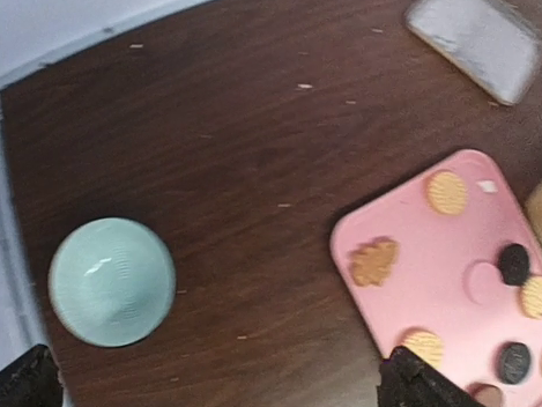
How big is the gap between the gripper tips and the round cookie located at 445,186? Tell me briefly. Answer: About 36.0 cm straight-line.
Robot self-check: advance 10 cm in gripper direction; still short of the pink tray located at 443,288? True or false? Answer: true
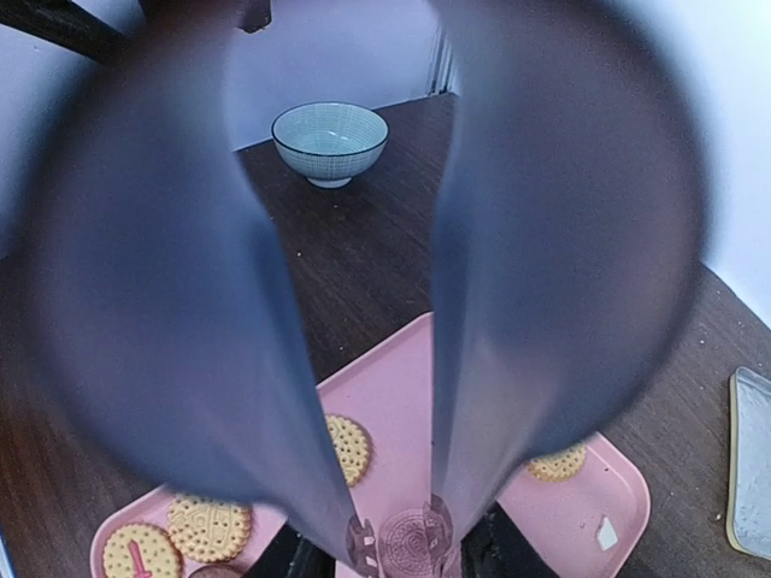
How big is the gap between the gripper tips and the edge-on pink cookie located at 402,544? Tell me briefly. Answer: About 13.9 cm straight-line.
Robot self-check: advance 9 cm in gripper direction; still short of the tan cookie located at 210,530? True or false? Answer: false
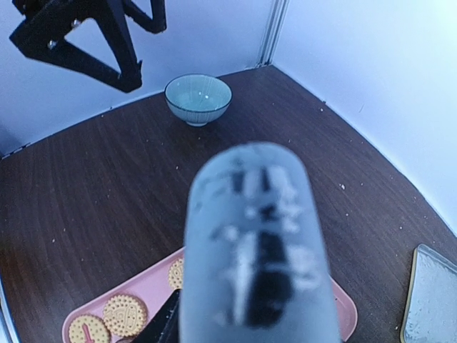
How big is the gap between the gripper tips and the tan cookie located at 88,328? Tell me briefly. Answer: About 21.9 cm straight-line.
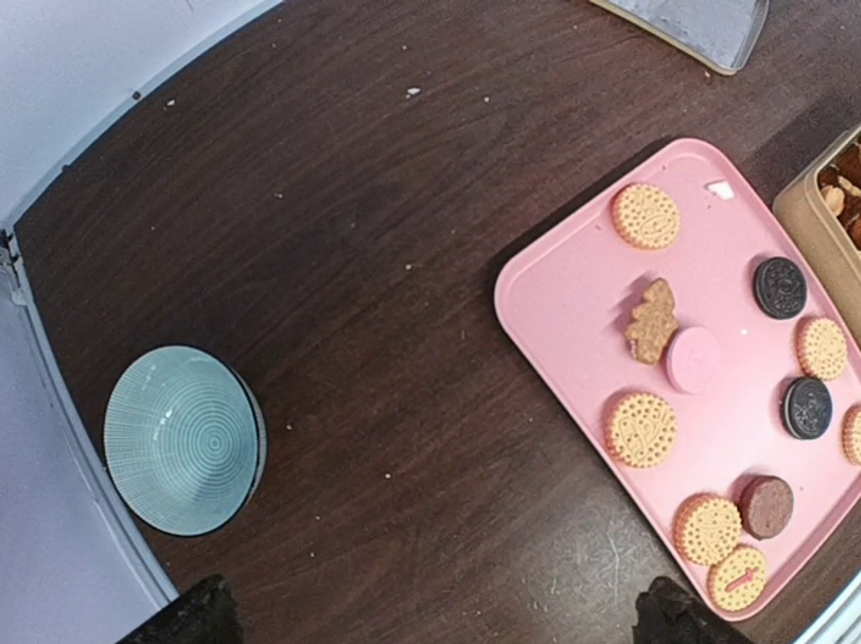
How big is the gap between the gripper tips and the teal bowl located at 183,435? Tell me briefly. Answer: About 24.8 cm straight-line.
